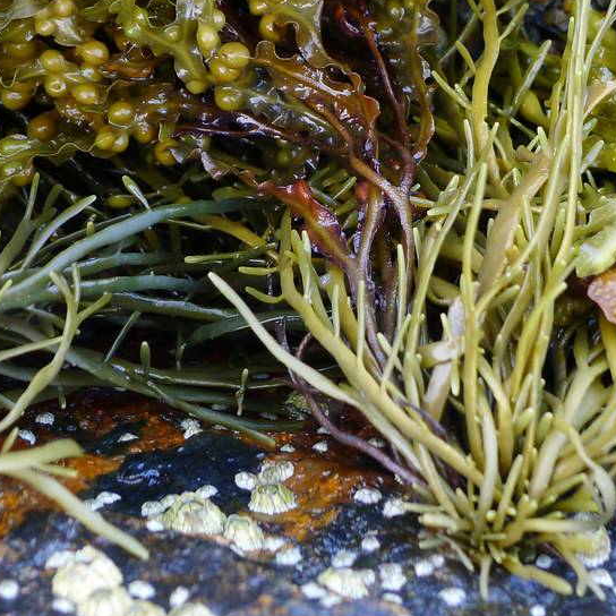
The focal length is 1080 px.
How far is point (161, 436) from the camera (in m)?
0.25
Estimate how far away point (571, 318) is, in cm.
25.1
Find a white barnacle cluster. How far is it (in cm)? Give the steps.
Pixel: (185, 513)
Endpoints: (142, 511), (225, 515)
Size in the image = √((225 − 142)² + (515 − 511)²) = 83 px
Actual size ≈ 1.7 cm
Depth = focal length × actual size ÷ size in the image = 1080 × 1.7 ÷ 83 = 22.1 cm
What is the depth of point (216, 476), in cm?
23.7
